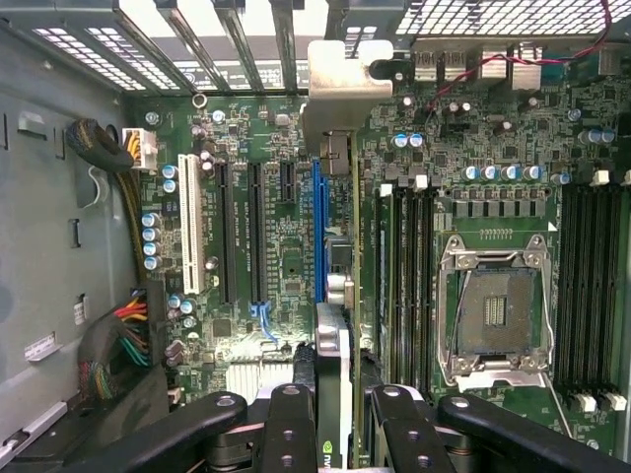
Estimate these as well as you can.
Would the open CPU socket make it through a 10cm-wide passage? Answer in JSON. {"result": true}
What distance is the motherboard from the camera at, in centimetres? Answer in JSON. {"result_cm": 24.7}
How far are the motherboard @ column 272, row 138 and the open CPU socket @ column 496, row 309 from each other, in centimetres? Answer in JSON. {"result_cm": 18.6}
